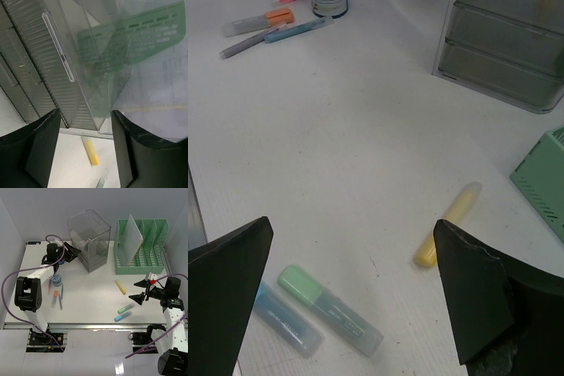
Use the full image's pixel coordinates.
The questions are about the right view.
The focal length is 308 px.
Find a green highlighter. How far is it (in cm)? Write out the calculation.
Position in the image: (330, 309)
Endpoints: (283, 270), (377, 348)
Apparent span = √((377 − 283)² + (348 − 270)²) = 122 px
Physical span ≈ 12.0 cm
Depth = focal length × physical span / apparent span = 308 × 12.0 / 122 = 30.3 cm
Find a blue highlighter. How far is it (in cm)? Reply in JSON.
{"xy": [288, 320], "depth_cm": 29.5}
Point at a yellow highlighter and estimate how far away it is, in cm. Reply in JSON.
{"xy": [461, 207], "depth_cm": 35.4}
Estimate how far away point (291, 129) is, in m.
0.413
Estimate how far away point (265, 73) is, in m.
0.463
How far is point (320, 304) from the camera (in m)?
0.306
